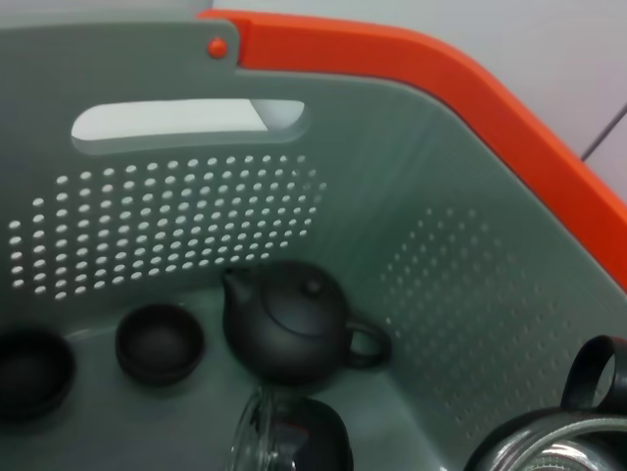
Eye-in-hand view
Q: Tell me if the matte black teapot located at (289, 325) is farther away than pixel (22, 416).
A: Yes
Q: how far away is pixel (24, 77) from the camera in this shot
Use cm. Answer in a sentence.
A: Pixel (24, 77) has a depth from the camera of 21.6 cm.
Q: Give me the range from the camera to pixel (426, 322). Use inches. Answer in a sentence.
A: Pixel (426, 322) is at a depth of 14.1 in.
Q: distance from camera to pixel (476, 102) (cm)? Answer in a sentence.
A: Seen from the camera, pixel (476, 102) lies at a depth of 29.8 cm.
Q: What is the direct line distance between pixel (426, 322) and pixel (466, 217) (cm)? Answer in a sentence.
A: The 3D distance between pixel (426, 322) and pixel (466, 217) comes to 7.5 cm.
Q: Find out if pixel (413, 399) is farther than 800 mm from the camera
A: No
